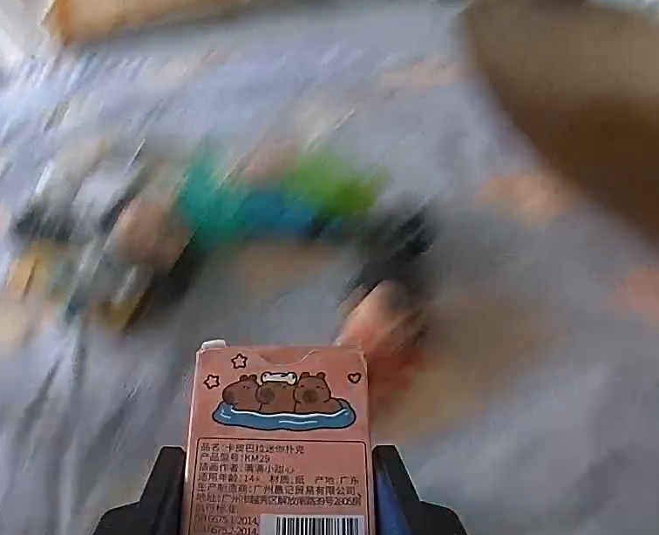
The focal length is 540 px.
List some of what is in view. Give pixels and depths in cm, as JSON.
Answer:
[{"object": "pink card box", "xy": [279, 474], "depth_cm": 10.1}, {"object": "woven brown basket", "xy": [658, 134], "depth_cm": 31.0}]

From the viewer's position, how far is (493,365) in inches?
7.74

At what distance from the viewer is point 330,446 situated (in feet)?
0.34

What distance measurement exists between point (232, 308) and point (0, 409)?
0.352ft

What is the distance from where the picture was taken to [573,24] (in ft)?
1.03

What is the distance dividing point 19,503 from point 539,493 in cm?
18.1

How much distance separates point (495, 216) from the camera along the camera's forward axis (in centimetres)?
26.1

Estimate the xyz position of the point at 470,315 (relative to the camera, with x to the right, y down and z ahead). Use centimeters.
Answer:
(5.8, 1.9, 21.5)

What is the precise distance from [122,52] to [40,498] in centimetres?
42.7

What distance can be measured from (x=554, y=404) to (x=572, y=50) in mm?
252

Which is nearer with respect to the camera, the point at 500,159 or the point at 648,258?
the point at 648,258

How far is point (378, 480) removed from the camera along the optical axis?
10.2cm

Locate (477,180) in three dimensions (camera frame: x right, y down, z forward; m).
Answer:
(0.081, -0.048, 0.283)

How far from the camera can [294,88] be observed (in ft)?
1.21

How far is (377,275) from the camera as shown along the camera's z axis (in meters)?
0.21

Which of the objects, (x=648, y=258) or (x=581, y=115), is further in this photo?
(x=581, y=115)

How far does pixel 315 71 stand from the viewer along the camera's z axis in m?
0.39

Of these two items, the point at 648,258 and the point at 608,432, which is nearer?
the point at 608,432
